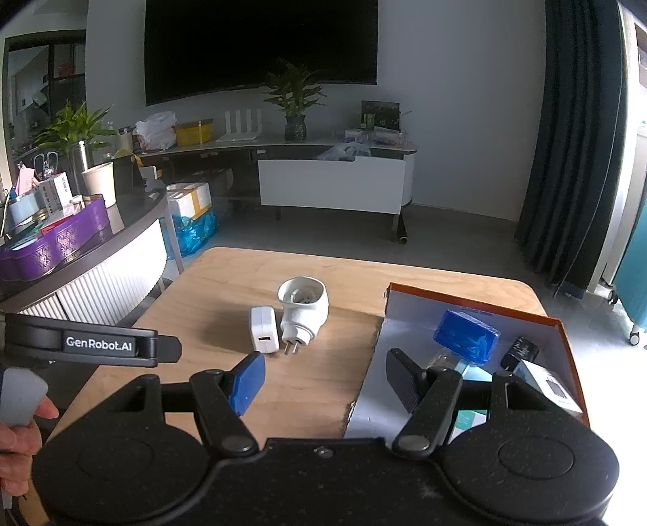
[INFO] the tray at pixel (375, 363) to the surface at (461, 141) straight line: 145.3 centimetres
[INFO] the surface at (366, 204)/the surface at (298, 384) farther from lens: the surface at (366, 204)
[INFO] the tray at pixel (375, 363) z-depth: 30.8 centimetres
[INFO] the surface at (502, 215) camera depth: 149.0 centimetres
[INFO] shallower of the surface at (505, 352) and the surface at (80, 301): the surface at (505, 352)
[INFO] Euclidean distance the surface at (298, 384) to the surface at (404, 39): 156.7 centimetres
